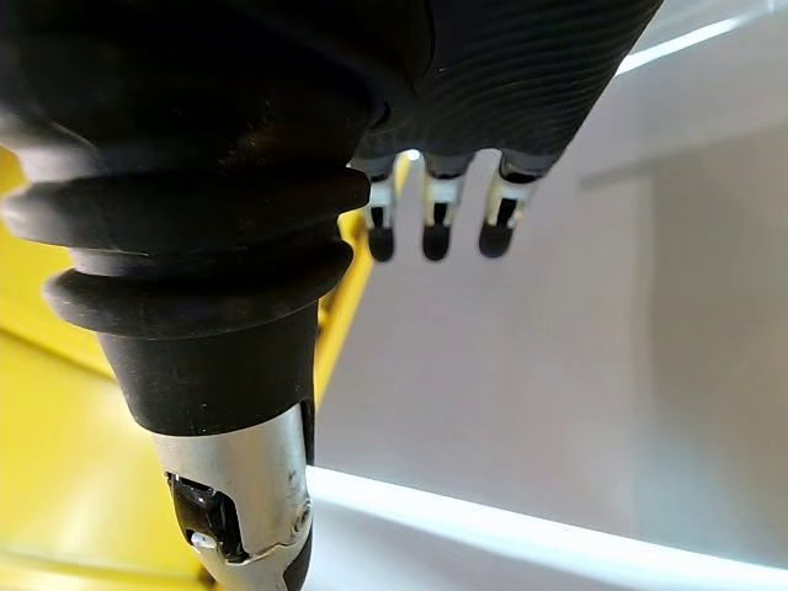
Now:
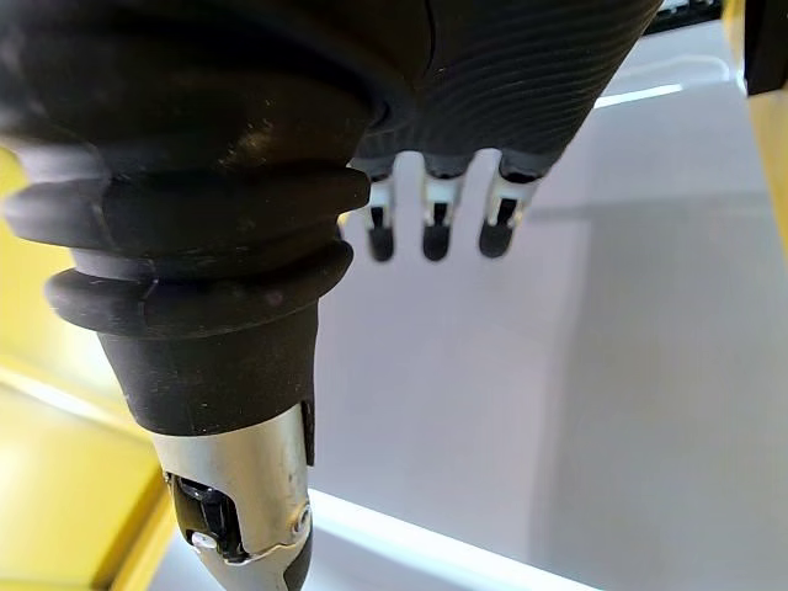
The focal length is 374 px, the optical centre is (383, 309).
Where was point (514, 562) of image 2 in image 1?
[618, 539]
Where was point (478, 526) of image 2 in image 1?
[571, 505]
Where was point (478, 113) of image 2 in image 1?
on the gripper
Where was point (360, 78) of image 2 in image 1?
on the gripper
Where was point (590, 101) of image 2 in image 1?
on the gripper
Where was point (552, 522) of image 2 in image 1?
[656, 493]
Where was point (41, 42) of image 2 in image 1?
on the gripper
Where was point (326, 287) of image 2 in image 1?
on the gripper
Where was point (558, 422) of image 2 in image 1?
[646, 386]
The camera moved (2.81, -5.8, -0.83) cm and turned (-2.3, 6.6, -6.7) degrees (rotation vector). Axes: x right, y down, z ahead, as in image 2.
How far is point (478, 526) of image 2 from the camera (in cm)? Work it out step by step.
Same point in image 1: (571, 505)
Lens distortion: small
Without the rotation = (571, 505) rotated by (2.3, -6.6, 6.7) degrees = (495, 495)
Disparity in y = 495 - 526 = -31 px
Pixels from centre = 495 - 309 = 186 px
Depth = (focal length * move down - pixels from centre * move ahead) / disparity = (374 * (-5.8) - 186 * (-0.83)) / (-31) = (-2169.2 - (-154.38)) / (-31) = -2014.82 / (-31) = 65.0 cm
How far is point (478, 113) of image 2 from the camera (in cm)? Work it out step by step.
Same point in image 1: it moves with the camera, so can't triangulate
Estimated depth ~ 9.1 cm
